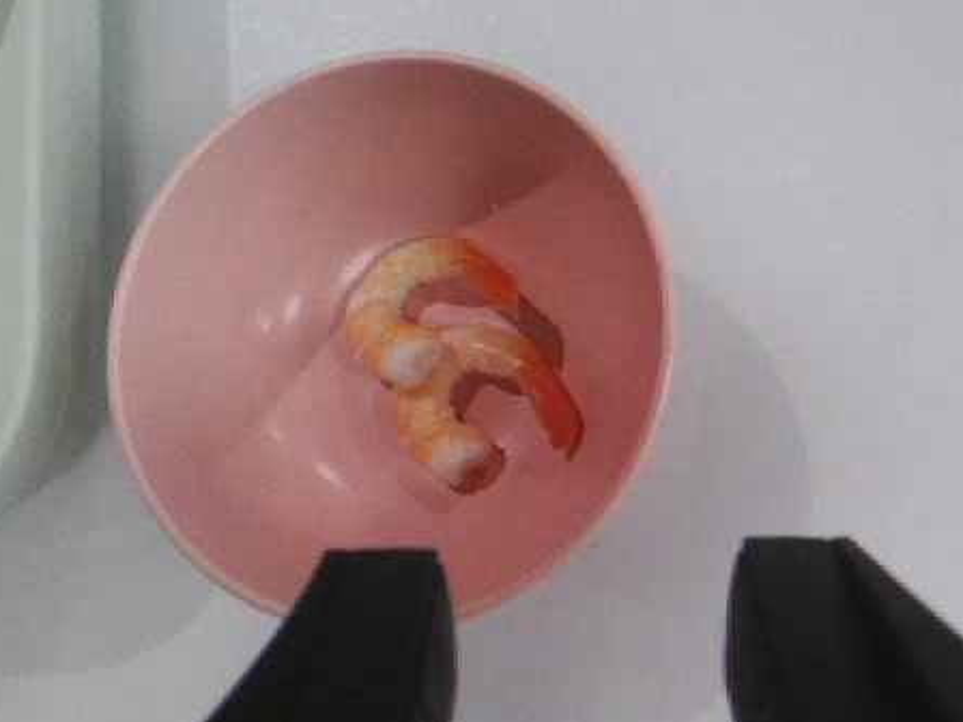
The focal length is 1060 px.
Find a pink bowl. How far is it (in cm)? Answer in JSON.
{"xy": [261, 445], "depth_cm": 27.5}
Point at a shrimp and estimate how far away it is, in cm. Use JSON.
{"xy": [394, 347], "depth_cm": 27.5}
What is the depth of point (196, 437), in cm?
25.8
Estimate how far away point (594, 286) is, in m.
0.259
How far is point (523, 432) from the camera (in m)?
0.281
